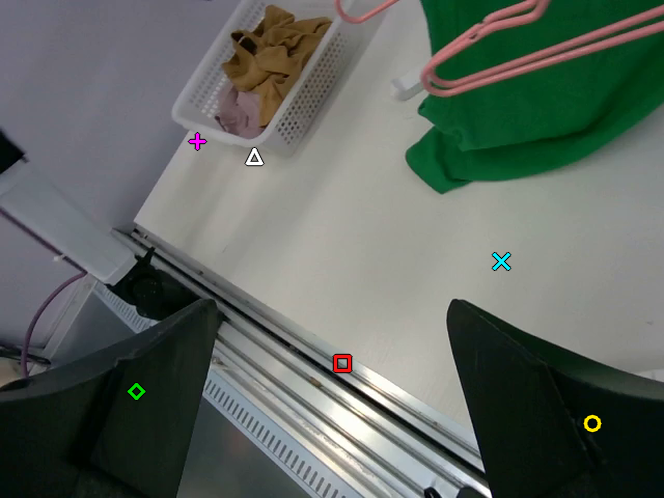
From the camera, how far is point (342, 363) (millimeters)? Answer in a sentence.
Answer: Looking through the camera, point (342, 363) is about 539 millimeters away.
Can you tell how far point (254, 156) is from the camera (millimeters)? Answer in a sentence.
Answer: Point (254, 156) has a depth from the camera of 755 millimeters.
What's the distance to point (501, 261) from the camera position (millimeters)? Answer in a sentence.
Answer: Point (501, 261) has a depth from the camera of 492 millimeters.
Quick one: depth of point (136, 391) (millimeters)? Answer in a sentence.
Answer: Measured from the camera, point (136, 391) is 89 millimeters away.
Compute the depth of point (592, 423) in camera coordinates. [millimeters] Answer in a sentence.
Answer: The distance from the camera to point (592, 423) is 66 millimeters.
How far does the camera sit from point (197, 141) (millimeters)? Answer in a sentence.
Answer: From the viewpoint of this photo, point (197, 141) is 850 millimeters away.
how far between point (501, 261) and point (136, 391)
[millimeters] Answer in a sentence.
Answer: The 3D distance between point (501, 261) and point (136, 391) comes to 472 millimeters.
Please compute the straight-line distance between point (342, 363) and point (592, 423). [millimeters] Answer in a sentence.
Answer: As the crow flies, point (342, 363) to point (592, 423) is 489 millimeters.
